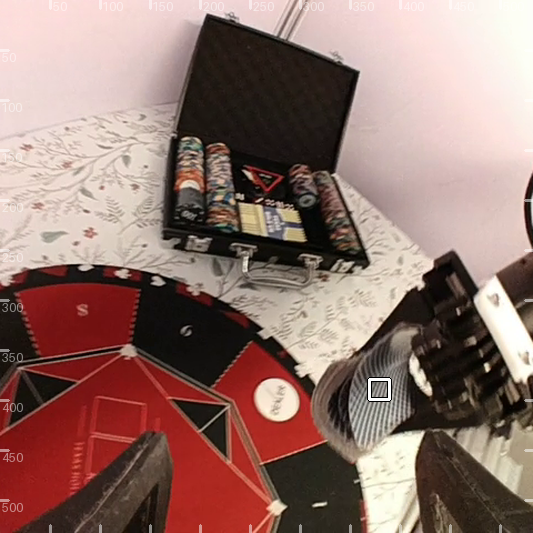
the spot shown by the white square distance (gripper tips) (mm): 86
